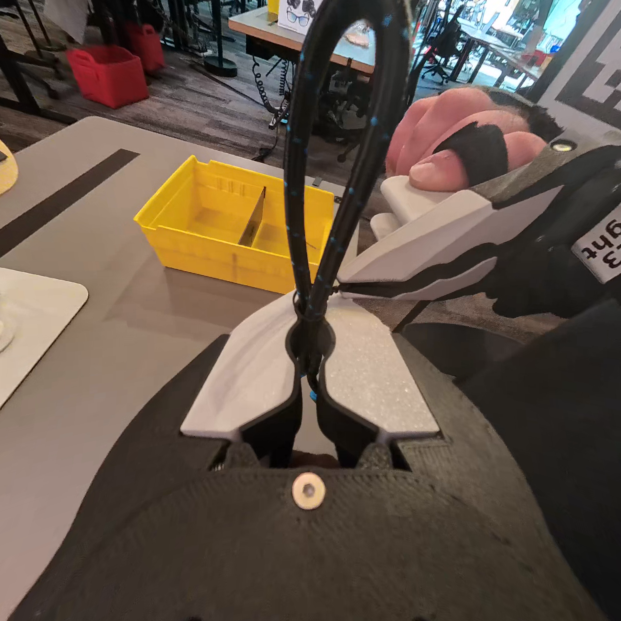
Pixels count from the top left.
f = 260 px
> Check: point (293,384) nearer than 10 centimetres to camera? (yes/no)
Yes.
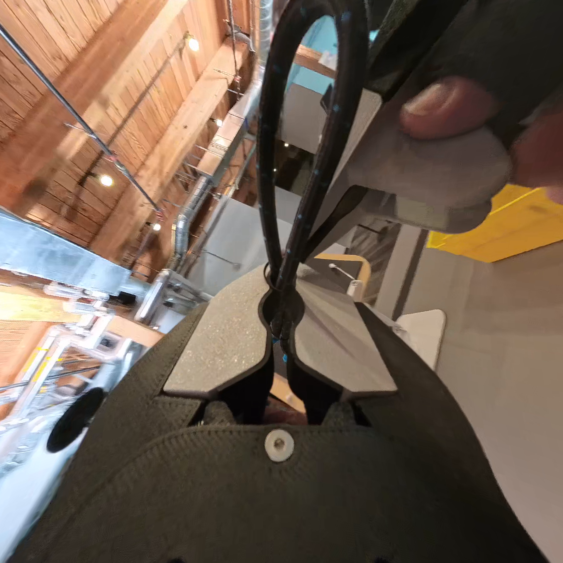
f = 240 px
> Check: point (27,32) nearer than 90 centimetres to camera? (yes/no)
No.
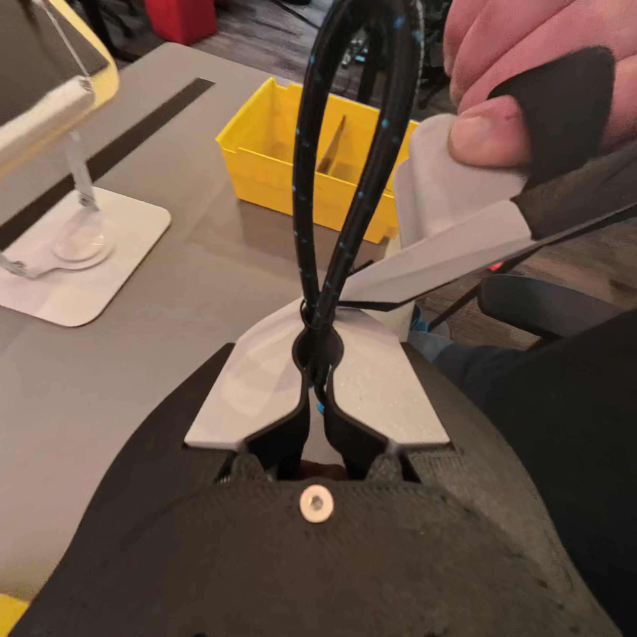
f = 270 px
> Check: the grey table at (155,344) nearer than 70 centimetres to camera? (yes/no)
Yes.
